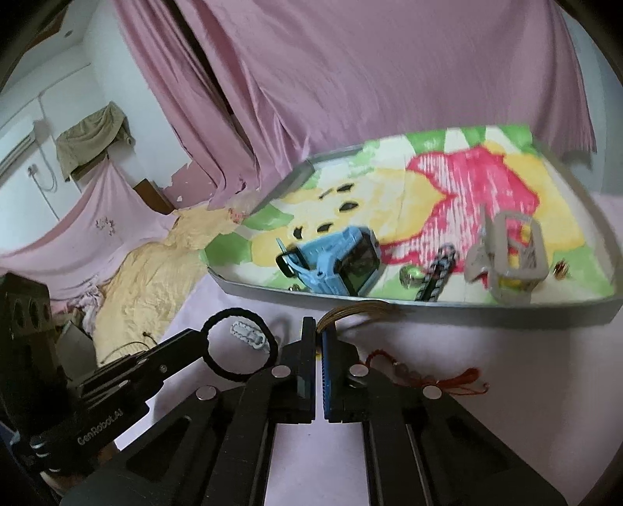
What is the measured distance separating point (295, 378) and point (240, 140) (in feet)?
4.707

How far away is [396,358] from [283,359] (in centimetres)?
7.0

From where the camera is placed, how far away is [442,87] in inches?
22.73

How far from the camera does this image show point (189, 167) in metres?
1.638

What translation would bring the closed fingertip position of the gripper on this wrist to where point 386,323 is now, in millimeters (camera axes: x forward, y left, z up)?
(15, -45, -2)

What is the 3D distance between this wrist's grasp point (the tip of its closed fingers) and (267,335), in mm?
51

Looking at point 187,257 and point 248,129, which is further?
point 187,257

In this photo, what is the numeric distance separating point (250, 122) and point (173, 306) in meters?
0.842

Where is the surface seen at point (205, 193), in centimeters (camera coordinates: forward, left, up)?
(182.0, 91.6, 58.3)

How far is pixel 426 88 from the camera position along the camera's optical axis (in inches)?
23.87

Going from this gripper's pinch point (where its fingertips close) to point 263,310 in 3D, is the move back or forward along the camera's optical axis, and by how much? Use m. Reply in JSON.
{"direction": "forward", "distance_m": 0.070}

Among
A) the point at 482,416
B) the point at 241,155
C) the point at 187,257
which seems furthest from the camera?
the point at 241,155

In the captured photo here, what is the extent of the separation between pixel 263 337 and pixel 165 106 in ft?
5.840

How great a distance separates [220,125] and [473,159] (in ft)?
4.430

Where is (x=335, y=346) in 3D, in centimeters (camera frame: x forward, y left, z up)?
(9.6, -0.9, -3.6)

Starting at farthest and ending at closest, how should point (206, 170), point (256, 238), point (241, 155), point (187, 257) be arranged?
point (206, 170) → point (241, 155) → point (187, 257) → point (256, 238)

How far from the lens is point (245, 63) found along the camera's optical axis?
2.351 feet

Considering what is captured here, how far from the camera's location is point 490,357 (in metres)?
0.098

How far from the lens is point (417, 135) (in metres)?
0.261

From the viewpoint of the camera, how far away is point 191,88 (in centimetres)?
93.2

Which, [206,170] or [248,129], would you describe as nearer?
[248,129]

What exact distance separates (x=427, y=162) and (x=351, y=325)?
22.2cm

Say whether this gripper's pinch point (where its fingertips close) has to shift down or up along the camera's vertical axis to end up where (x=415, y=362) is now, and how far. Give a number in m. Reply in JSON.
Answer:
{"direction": "down", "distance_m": 0.020}

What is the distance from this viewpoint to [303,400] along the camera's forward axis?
0.071 metres

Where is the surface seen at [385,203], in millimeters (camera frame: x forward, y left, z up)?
(239, -76, 62)

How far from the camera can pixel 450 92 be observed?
1.887ft

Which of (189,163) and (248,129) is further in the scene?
(189,163)
